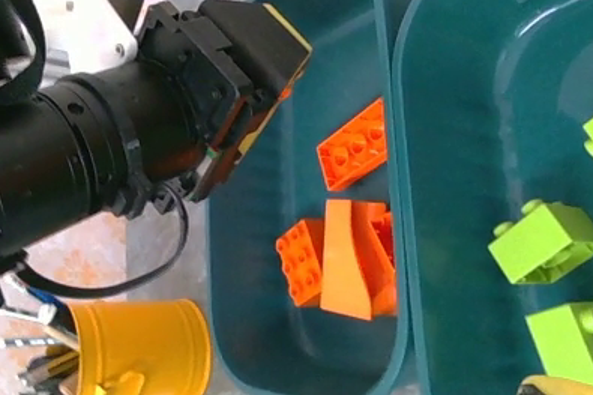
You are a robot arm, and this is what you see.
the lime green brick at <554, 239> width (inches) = 1.6
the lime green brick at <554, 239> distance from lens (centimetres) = 23.3
